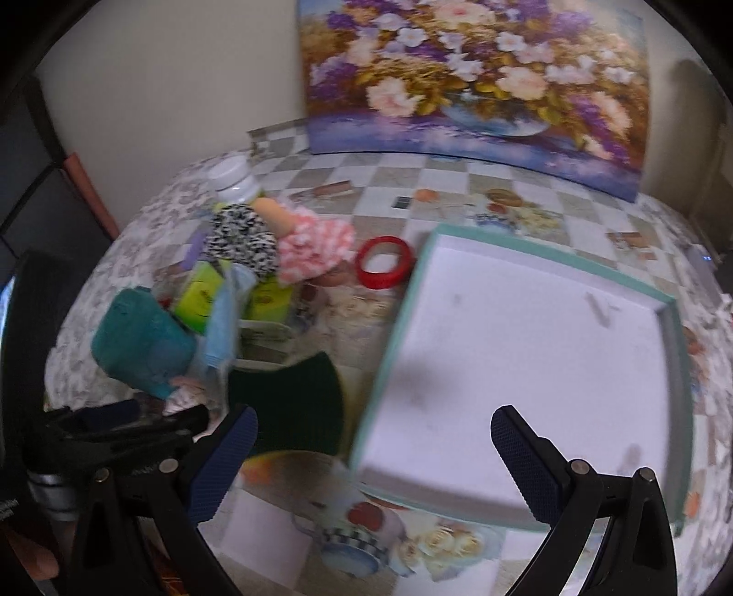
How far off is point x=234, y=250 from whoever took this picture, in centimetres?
About 24.4 centimetres
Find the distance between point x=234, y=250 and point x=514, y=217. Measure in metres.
About 0.310 metres
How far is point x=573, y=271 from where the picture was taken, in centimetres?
About 22.1 centimetres
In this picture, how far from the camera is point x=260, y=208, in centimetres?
About 22.9 centimetres
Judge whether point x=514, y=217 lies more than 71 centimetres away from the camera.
No
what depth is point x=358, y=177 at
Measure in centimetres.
About 36.7 centimetres
